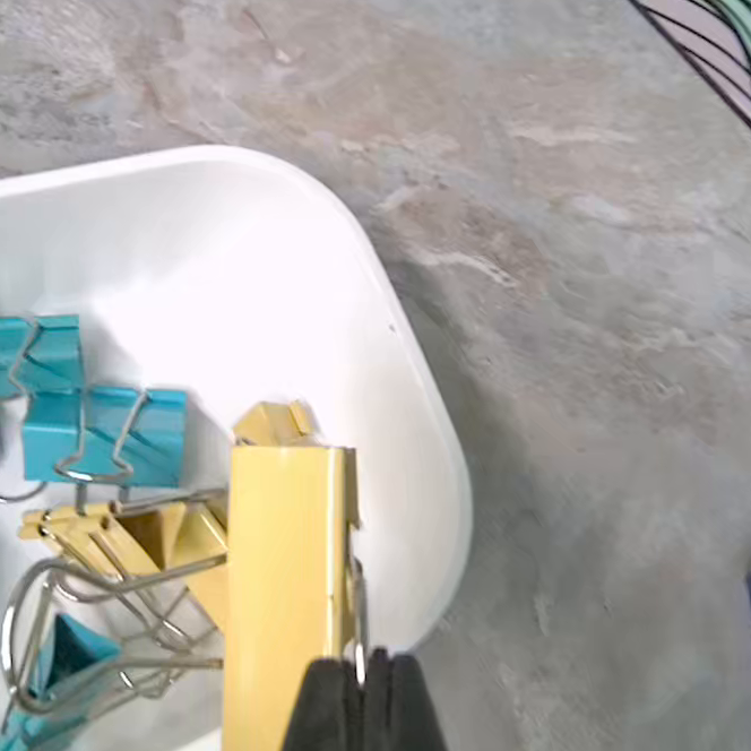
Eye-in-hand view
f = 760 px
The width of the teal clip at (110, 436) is 31 mm.
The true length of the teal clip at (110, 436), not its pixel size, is 52 mm.
